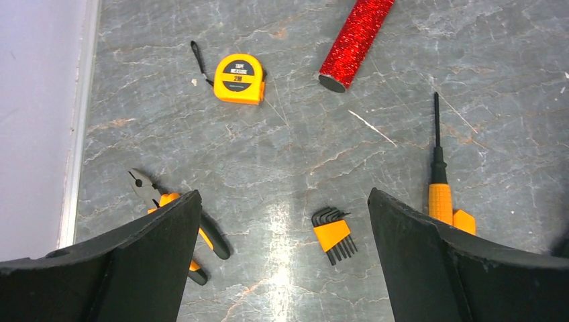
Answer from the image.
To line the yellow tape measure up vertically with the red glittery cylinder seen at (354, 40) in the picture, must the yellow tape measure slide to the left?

no

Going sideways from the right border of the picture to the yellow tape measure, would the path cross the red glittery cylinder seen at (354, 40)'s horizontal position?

yes

